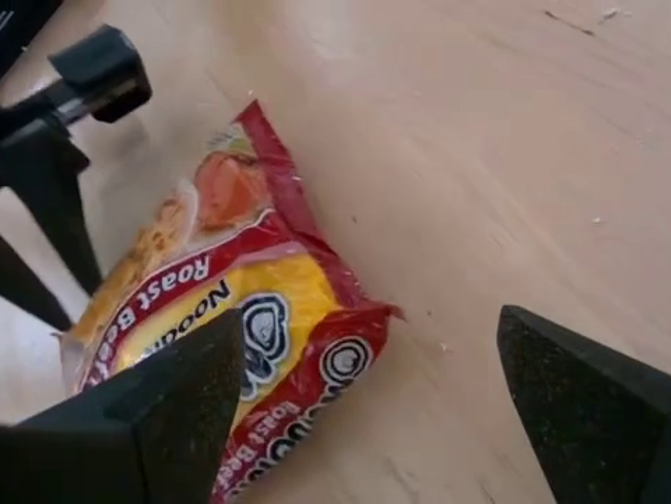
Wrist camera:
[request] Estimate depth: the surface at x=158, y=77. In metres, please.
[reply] 0.267 m.
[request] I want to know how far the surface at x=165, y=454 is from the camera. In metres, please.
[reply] 0.063 m.
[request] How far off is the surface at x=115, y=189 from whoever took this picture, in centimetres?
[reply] 25.4 cm.
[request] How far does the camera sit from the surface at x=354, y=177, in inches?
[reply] 7.1 in.
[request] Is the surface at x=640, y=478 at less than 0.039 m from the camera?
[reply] Nope.
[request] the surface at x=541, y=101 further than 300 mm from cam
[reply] Nope.
